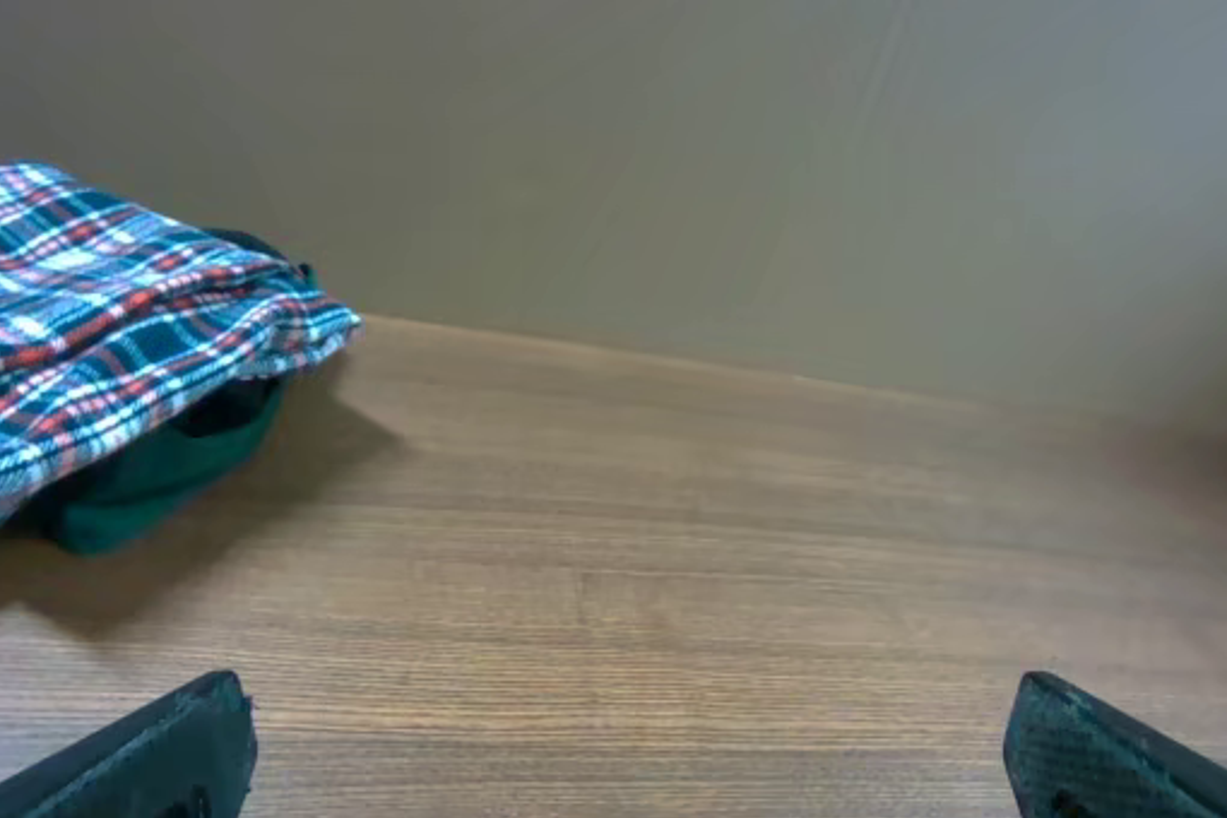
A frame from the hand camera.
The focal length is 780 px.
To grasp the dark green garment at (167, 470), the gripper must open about 0.04 metres.
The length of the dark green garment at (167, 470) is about 0.12 metres.
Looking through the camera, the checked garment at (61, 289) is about 0.38 metres away.
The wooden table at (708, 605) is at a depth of 0.39 metres.
